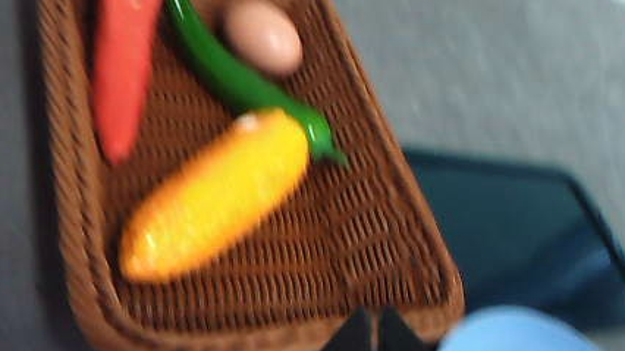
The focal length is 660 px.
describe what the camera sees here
A brown wicker basket holds a yellow corn cob, a green pepper, an egg and a long red-orange item, with a dark flat object on the grey surface beside it.
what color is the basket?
The basket is brown.
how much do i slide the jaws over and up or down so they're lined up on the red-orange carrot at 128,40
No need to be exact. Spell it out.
one hundred thirty-six millimetres to the left, then seven millimetres up
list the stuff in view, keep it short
basket, corn, green pepper, egg, red-orange item, dark flat object, light blue object
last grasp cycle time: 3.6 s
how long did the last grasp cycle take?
The last grasp cycle took 3.6 s.
